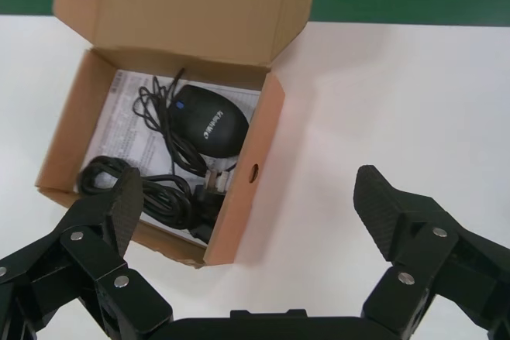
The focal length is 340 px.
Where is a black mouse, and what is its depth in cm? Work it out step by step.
Location: (208, 119)
Opposite edges: (195, 147), (221, 96)
Apparent size = √((221 - 195)² + (147 - 96)²) = 57 px
Actual size ≈ 5.7 cm
Depth = focal length × actual size / apparent size = 340 × 5.7 / 57 = 34.0 cm
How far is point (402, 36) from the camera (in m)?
0.306
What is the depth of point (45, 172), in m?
0.385
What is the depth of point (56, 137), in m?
0.387
